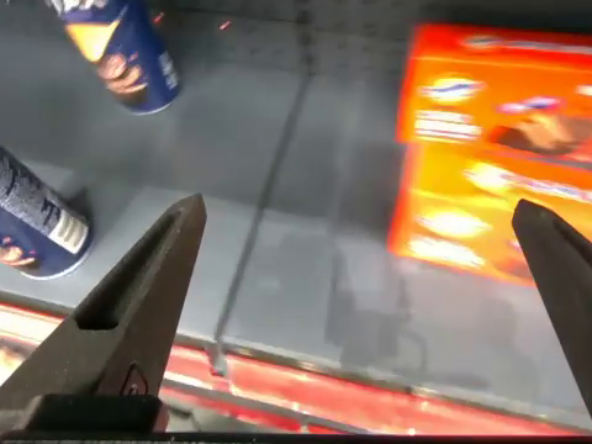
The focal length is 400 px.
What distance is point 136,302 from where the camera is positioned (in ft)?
0.282

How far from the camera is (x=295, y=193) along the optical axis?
1.255 feet

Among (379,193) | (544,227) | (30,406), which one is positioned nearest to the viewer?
(30,406)

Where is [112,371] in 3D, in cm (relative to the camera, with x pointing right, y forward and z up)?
(-3.2, 7.5, -2.7)

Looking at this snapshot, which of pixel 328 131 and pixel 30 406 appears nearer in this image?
pixel 30 406

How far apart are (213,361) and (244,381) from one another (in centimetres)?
3.0

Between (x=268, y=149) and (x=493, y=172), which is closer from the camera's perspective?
(x=493, y=172)

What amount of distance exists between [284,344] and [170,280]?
22.8 centimetres

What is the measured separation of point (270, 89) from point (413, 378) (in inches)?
12.82

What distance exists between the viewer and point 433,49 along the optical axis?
31.5 centimetres

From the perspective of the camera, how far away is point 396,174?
1.243ft

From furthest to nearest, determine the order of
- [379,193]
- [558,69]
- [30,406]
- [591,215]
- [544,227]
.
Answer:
1. [379,193]
2. [558,69]
3. [591,215]
4. [544,227]
5. [30,406]

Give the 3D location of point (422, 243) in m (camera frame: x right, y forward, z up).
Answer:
(0.099, 0.307, -0.017)

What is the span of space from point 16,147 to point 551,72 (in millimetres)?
513

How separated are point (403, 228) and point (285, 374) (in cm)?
14.1

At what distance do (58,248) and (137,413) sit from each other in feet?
1.038

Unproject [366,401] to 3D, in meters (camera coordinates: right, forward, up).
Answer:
(0.054, 0.302, -0.136)

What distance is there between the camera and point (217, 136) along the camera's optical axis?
0.424 meters

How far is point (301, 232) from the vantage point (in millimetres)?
361

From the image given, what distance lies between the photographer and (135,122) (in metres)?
0.445

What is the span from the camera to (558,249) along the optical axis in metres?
0.094

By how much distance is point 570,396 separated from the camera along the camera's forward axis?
0.271m

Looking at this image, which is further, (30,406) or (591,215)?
(591,215)
